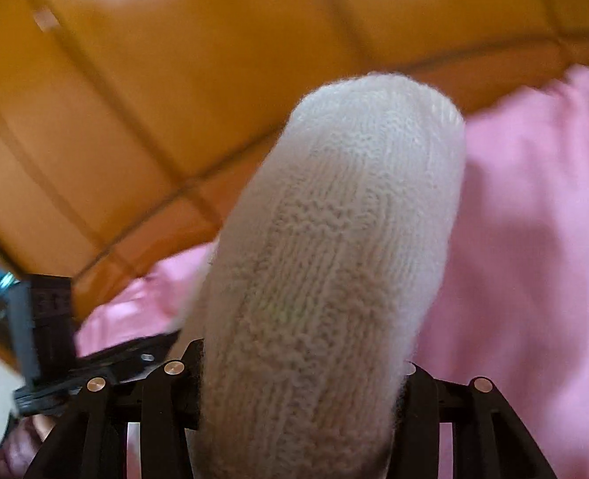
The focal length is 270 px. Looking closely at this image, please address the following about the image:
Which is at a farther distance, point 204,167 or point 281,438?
point 204,167

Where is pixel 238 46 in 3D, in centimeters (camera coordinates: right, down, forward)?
(-7.9, -28.1, 32.1)

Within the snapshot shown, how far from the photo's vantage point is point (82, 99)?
0.348 meters

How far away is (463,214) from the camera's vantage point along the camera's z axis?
277 mm

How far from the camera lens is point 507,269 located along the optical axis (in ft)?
0.693

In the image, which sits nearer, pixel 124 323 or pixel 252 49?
pixel 252 49

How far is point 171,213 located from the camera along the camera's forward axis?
53.0 centimetres

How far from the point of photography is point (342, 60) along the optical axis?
326mm

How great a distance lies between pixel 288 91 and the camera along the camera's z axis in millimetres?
365

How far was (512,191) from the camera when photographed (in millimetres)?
246

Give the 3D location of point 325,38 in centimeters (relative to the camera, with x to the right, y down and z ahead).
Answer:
(4.4, -28.0, 30.7)

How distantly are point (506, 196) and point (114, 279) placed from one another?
35.95 inches

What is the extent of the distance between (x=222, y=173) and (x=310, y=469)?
464 millimetres

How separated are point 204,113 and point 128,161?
0.194 m

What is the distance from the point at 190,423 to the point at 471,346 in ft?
0.758

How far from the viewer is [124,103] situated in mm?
371

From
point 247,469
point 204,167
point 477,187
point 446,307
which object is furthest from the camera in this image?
point 204,167
